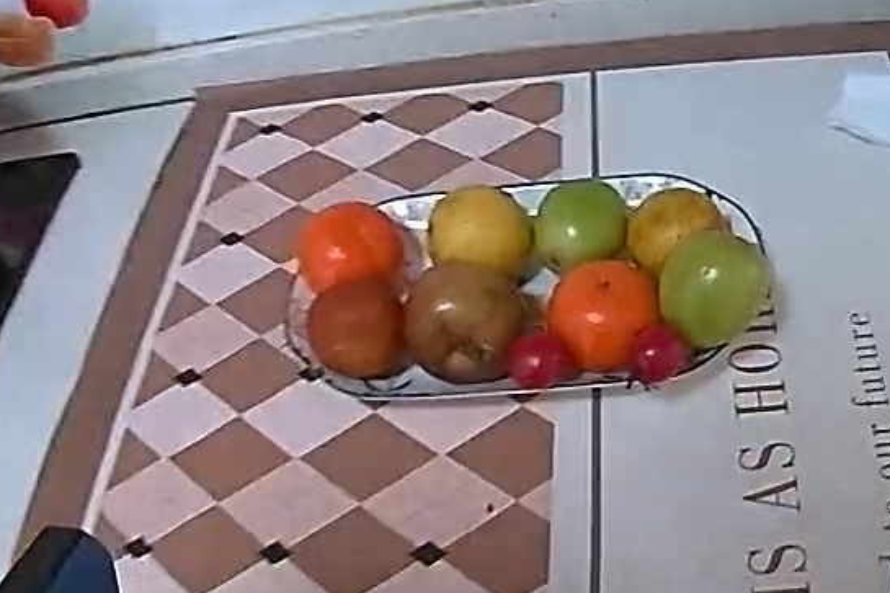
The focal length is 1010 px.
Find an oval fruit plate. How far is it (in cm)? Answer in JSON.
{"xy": [347, 378], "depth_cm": 54.5}
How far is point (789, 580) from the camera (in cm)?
44.3
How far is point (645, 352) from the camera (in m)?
0.492
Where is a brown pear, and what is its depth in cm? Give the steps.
Pixel: (466, 321)
Edge pixels: (444, 378), (481, 268)
Span in pixels = √((481 - 444)² + (378 - 268)²) = 116 px
Real span ≈ 6.0 cm
Depth = focal length · real span / span in pixels = 1010 · 6.0 / 116 = 52.2 cm
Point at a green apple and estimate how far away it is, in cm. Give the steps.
Pixel: (711, 288)
Edge pixels: (670, 327), (753, 244)
Span in pixels = √((753 - 670)² + (327 - 244)²) = 117 px
Real span ≈ 5.9 cm
Depth = focal length · real span / span in pixels = 1010 · 5.9 / 117 = 50.9 cm
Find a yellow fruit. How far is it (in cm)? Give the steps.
Pixel: (477, 227)
Edge pixels: (428, 218), (533, 239)
Span in pixels = √((533 - 428)² + (239 - 218)²) = 107 px
Real span ≈ 6.0 cm
Depth = focal length · real span / span in pixels = 1010 · 6.0 / 107 = 56.6 cm
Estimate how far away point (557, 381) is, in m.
0.511
